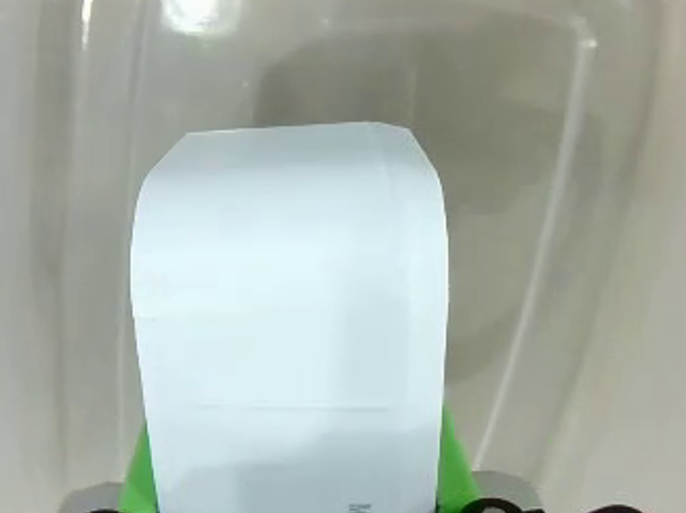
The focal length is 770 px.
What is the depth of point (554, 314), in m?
0.211
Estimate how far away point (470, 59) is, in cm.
18.8
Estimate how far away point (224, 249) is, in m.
0.102
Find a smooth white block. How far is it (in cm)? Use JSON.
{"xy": [289, 244], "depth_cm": 10.2}
